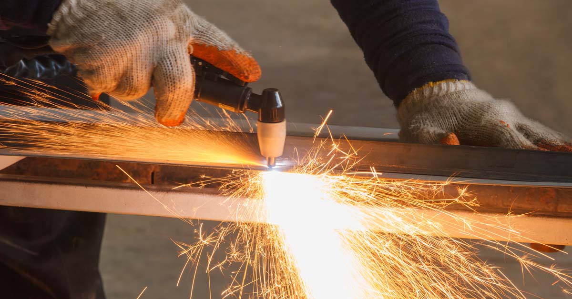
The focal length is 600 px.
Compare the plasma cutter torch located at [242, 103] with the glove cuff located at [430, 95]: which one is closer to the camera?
the plasma cutter torch

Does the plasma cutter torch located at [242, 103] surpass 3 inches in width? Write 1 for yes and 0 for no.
0

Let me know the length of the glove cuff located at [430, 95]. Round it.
3 inches

